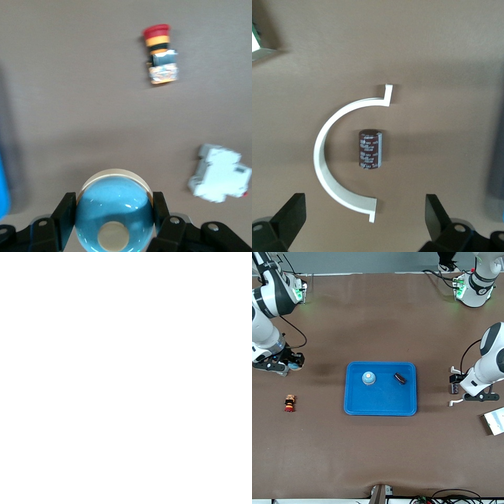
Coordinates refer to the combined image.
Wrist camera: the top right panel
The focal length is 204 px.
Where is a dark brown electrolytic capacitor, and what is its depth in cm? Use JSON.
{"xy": [369, 149], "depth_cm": 25.7}
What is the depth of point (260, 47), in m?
0.213
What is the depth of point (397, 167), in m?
0.296
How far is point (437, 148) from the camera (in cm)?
28.6
